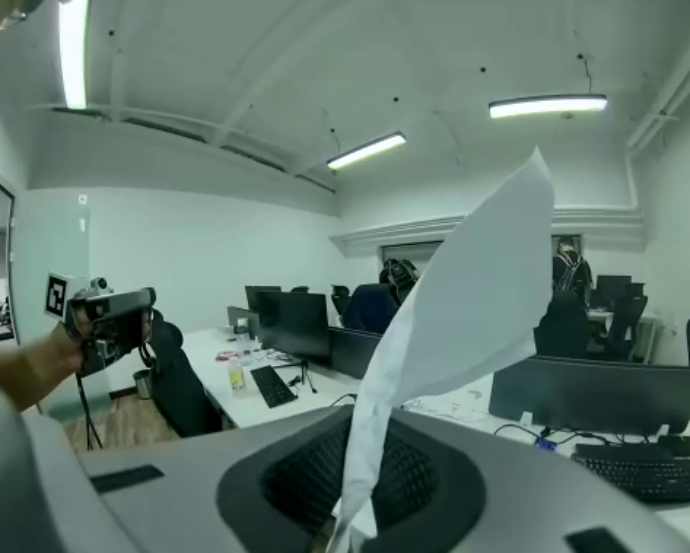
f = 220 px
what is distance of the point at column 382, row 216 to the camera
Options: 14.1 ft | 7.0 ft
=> 14.1 ft
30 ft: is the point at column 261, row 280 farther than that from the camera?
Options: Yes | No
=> No
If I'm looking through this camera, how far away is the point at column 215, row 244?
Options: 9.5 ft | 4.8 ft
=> 9.5 ft
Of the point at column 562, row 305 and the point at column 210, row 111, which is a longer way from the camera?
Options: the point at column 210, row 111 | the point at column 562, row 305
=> the point at column 210, row 111
